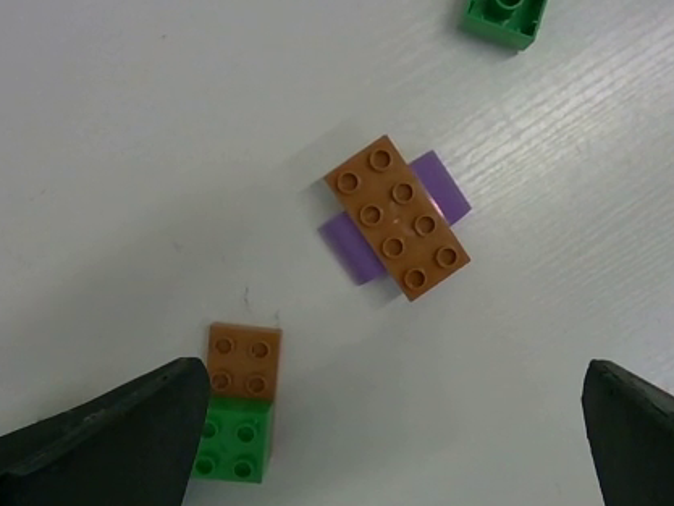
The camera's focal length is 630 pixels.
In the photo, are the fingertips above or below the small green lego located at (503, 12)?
The fingertips appear below the small green lego located at (503, 12) in the photo.
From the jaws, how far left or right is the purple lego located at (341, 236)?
Centering the tool tip on the purple lego located at (341, 236) calls for a sideways translation of 27 mm to the left.
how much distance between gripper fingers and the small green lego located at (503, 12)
The separation between the fingertips and the small green lego located at (503, 12) measures 184 mm.
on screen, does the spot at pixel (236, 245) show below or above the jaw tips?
The spot at pixel (236, 245) appears above the jaw tips in the photo.
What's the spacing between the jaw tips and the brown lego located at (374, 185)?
The brown lego located at (374, 185) lies roughly 127 mm from the fingertips.
